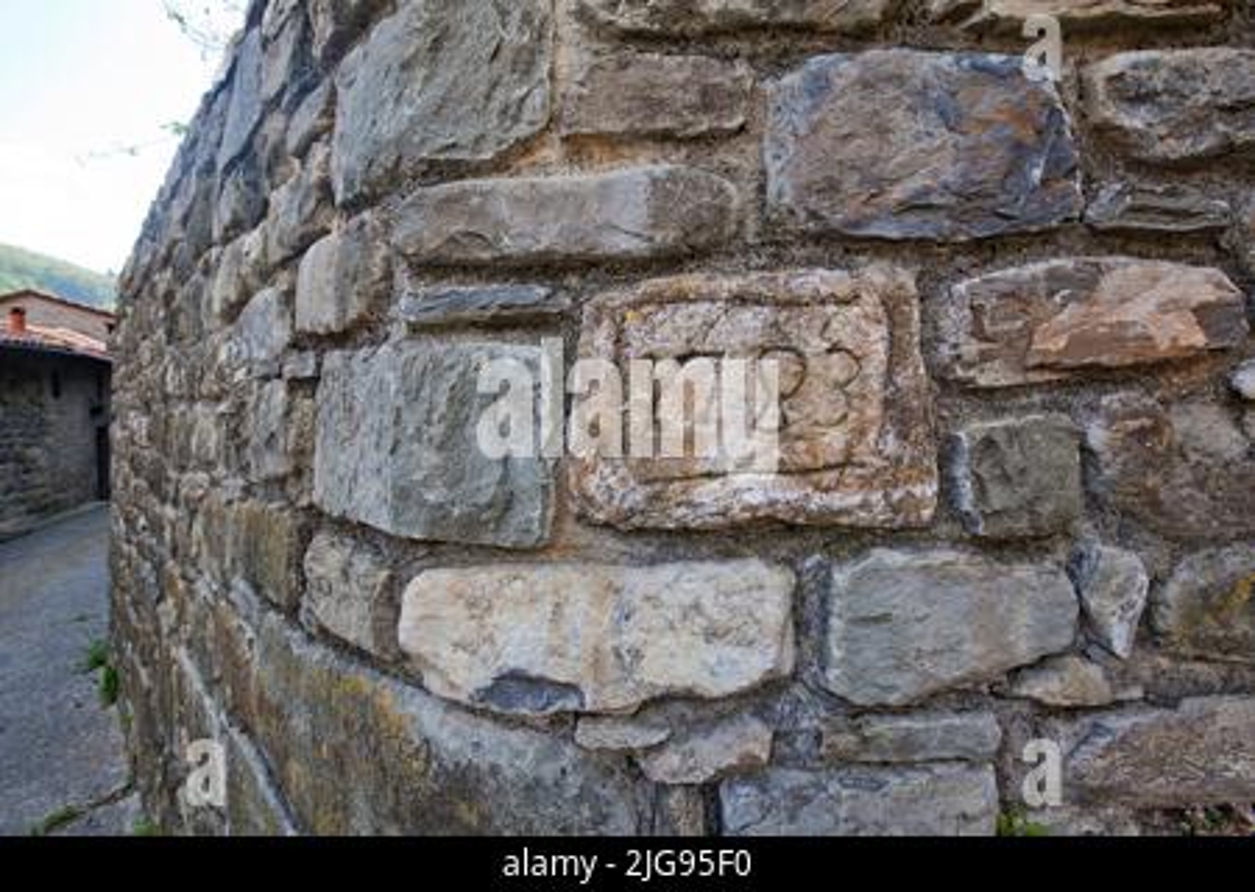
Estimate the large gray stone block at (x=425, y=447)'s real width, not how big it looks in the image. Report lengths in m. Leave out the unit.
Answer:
0.35
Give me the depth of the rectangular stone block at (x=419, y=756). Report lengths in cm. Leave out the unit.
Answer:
117
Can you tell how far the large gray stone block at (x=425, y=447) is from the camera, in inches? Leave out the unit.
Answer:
45
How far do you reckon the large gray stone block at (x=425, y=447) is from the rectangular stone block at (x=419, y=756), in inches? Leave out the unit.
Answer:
16
